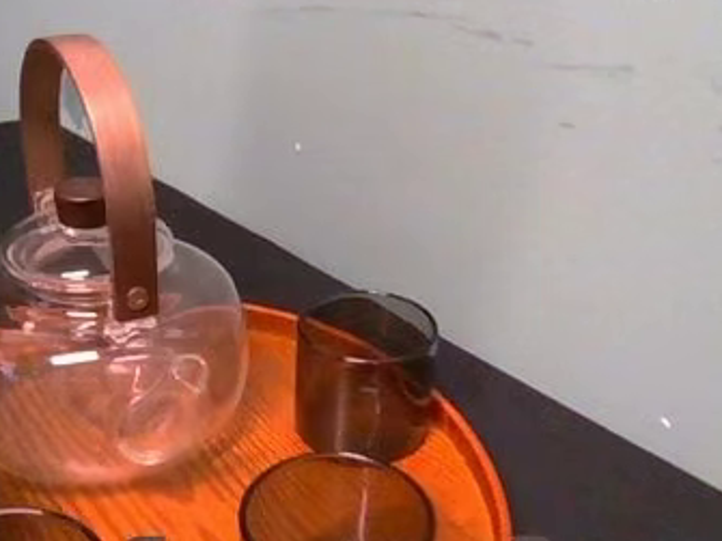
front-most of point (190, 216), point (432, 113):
point (432, 113)
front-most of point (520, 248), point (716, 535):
point (716, 535)
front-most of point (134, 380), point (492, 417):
point (134, 380)
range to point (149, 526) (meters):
0.365
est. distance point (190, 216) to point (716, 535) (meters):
0.479
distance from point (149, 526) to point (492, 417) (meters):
0.202
